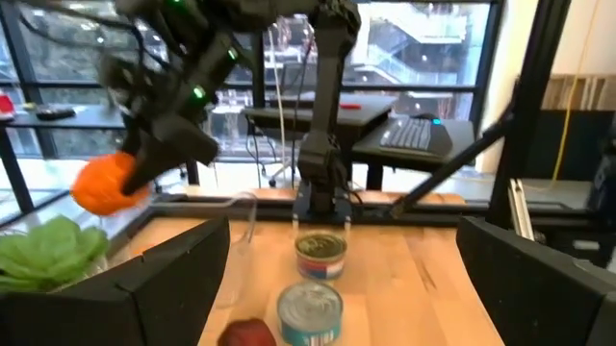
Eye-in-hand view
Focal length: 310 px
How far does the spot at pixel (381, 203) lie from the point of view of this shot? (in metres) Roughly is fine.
0.83 m
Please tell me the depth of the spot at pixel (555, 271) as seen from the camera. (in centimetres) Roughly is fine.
7 cm
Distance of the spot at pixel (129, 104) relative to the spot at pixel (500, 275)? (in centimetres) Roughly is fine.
36 cm
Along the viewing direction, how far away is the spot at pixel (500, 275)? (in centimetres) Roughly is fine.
8 cm
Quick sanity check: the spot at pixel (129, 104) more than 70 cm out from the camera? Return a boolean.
false
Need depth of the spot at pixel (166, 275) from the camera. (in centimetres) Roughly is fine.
7 cm
